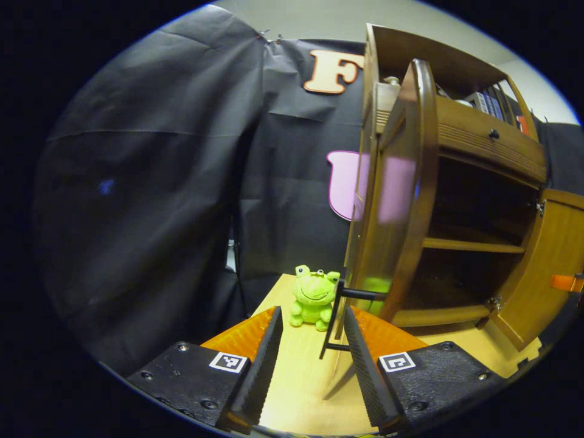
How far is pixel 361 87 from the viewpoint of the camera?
583mm

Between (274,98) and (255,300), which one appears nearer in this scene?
(274,98)

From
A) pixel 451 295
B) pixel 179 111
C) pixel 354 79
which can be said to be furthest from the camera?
pixel 354 79

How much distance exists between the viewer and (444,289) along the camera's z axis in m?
0.541

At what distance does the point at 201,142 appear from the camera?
0.424 m

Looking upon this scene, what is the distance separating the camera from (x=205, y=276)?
0.564 meters

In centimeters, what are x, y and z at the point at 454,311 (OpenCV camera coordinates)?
(50.8, 34.3, 39.0)

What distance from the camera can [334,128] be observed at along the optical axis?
65.4 centimetres

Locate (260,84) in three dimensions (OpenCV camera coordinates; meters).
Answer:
(-0.136, -0.564, 0.555)

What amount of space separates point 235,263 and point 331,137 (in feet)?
2.148

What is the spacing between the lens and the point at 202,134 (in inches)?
16.51

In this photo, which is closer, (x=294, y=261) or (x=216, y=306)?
(x=216, y=306)

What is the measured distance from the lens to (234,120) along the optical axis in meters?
0.496

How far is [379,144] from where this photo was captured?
0.311m

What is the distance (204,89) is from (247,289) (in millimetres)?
817

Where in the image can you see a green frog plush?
(314, 296)

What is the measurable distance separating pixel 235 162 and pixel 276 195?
0.235m

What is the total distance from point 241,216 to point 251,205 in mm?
55
